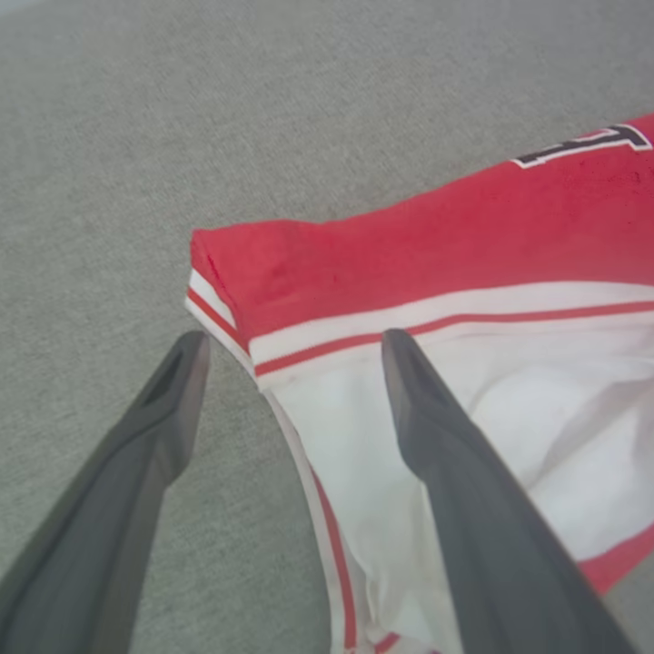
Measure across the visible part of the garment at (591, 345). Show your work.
True size ≈ 17.3 cm
Opposite edges: (536, 152), (649, 550)
Size in the image = √((649 - 536)² + (550 - 152)²) = 414 px
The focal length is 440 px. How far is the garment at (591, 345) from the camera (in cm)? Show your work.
Distance from the camera = focal length × true size / size in the image = 440 × 17.3 / 414 = 18.4 cm
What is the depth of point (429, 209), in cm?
20.1
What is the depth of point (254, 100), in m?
0.23
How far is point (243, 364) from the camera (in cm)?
17.8
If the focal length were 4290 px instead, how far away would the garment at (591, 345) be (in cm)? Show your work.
Distance from the camera = focal length × true size / size in the image = 4290 × 17.3 / 414 = 179.3 cm
